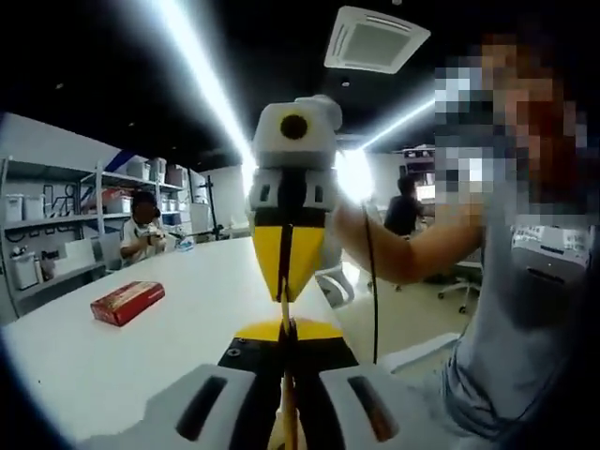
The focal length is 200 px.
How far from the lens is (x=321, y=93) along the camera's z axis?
2.58 m

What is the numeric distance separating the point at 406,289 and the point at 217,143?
450.9cm

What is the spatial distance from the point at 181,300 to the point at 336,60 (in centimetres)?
236.2

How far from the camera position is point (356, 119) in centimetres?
349.7

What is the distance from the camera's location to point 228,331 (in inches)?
13.91

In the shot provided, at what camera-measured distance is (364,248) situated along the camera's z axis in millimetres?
295

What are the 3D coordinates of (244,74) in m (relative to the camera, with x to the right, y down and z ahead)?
(-0.654, -1.986, 1.944)

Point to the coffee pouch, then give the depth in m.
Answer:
[285,314], 0.111 m

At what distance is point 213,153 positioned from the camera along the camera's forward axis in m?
4.46

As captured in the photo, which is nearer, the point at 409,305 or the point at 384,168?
the point at 409,305

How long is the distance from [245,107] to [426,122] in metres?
3.70

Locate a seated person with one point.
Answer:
(141, 233)

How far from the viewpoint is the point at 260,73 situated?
1.98 metres

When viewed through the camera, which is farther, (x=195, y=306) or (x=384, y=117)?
(x=384, y=117)

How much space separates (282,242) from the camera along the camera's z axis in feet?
0.40

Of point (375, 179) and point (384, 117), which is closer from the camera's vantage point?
point (384, 117)

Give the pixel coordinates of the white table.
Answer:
[141, 356]

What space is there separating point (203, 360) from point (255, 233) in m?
0.29

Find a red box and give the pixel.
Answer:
[127, 302]

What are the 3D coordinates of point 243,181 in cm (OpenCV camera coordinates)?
(-125.6, -113.7, 464.8)

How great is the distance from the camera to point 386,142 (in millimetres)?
4526
